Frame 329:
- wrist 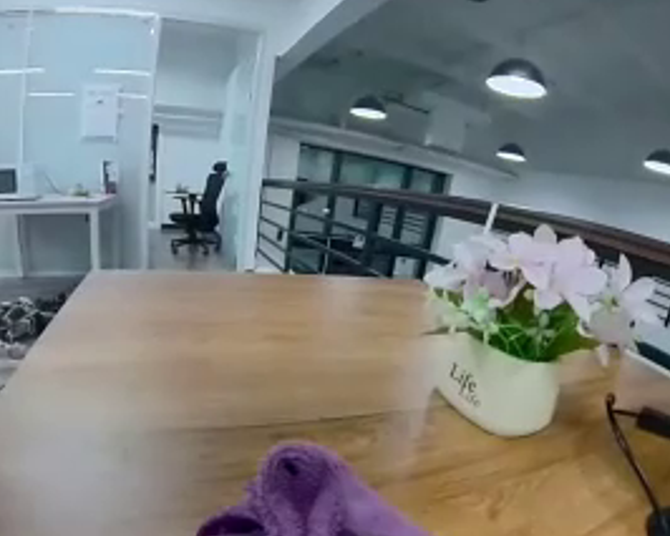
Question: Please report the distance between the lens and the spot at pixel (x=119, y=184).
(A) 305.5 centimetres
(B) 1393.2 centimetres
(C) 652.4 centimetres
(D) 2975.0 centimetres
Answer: (A) 305.5 centimetres

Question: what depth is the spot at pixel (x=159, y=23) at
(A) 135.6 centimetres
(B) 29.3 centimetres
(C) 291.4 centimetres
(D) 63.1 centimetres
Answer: (C) 291.4 centimetres

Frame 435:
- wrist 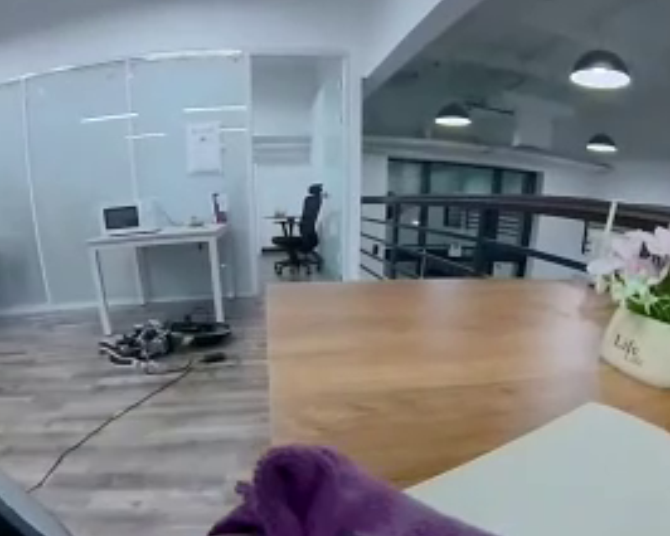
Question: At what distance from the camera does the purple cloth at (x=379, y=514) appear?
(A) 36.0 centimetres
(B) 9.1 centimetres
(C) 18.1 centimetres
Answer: (B) 9.1 centimetres

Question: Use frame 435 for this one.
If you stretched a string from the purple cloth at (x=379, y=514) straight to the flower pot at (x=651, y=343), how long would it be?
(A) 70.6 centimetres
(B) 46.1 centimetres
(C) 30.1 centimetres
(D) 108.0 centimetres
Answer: (B) 46.1 centimetres

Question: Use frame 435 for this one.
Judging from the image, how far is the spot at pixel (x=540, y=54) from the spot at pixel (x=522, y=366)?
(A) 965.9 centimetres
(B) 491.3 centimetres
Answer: (B) 491.3 centimetres

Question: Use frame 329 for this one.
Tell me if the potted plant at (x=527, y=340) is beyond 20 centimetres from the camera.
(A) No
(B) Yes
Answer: (B) Yes

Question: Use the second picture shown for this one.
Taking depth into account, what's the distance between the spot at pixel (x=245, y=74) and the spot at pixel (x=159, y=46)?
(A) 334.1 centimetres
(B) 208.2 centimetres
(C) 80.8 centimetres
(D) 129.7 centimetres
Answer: (C) 80.8 centimetres

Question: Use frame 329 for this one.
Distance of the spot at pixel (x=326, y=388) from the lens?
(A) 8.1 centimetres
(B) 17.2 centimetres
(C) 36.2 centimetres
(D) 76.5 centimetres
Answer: (C) 36.2 centimetres

